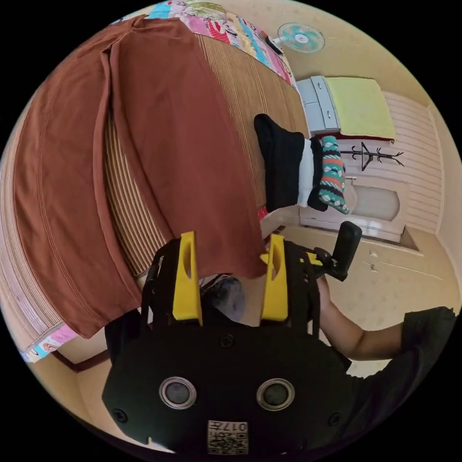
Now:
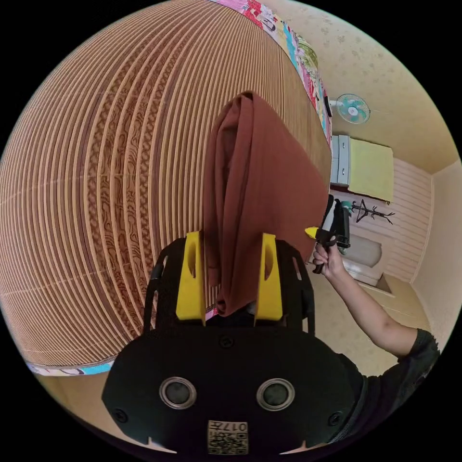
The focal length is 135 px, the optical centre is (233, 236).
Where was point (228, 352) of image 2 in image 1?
on the gripper
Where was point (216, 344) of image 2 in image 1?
on the gripper
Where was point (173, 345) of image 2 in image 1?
on the gripper
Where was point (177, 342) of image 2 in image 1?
on the gripper
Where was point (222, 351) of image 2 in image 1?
on the gripper
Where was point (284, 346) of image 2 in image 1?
on the gripper
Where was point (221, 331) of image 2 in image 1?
on the gripper
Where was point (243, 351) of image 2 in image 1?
on the gripper
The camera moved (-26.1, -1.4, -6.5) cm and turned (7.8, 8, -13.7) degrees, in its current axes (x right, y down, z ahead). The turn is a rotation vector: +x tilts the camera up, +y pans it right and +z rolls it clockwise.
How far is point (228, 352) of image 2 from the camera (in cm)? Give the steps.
Match in image 1: it moves with the camera, so can't triangulate
Depth: about 4.2 cm
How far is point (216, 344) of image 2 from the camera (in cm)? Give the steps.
Match in image 1: it moves with the camera, so can't triangulate
Depth: about 4.5 cm
